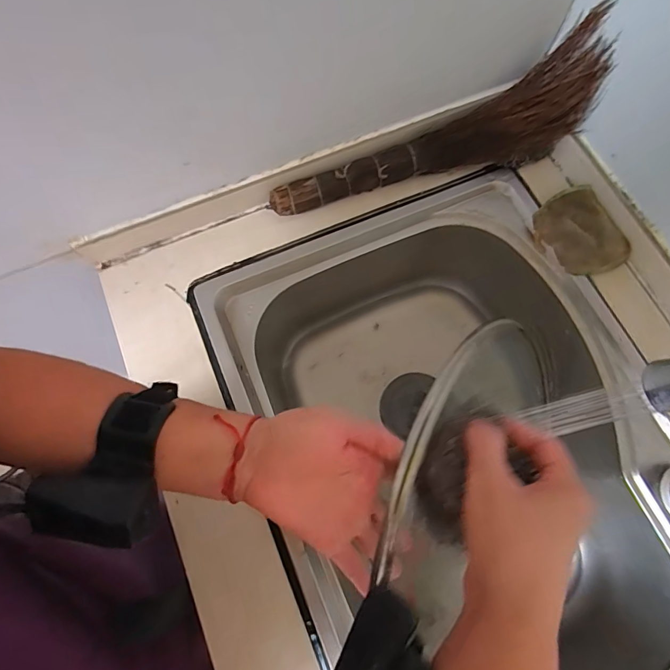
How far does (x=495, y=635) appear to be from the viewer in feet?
0.63

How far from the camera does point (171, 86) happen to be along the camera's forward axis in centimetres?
36.7

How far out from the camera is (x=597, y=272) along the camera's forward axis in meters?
0.49

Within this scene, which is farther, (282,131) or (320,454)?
(282,131)

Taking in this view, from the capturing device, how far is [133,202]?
1.471 ft

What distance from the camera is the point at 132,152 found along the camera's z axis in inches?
15.97

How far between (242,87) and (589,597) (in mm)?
683

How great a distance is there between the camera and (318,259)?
0.51 meters

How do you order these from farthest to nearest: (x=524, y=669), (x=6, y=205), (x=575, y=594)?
(x=575, y=594)
(x=6, y=205)
(x=524, y=669)

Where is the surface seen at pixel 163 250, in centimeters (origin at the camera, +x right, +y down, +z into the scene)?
(-20.3, -10.1, 50.6)

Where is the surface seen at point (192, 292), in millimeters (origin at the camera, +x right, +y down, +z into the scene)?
(-163, -49, 487)

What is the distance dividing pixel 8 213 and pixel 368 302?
44.0 centimetres

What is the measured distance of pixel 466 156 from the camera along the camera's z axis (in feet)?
1.70

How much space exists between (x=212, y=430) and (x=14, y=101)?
30.3cm

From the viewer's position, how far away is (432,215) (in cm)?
52.3

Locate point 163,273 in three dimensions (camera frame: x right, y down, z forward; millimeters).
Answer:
(-198, -71, 491)

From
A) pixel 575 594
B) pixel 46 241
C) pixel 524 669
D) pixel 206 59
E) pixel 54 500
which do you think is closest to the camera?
pixel 524 669

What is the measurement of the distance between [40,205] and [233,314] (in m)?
0.21

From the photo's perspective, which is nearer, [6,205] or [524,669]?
[524,669]

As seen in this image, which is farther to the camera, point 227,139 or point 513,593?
point 227,139

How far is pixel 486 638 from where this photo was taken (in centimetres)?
19.2

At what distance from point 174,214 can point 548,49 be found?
47.1cm

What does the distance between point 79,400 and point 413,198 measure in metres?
0.42
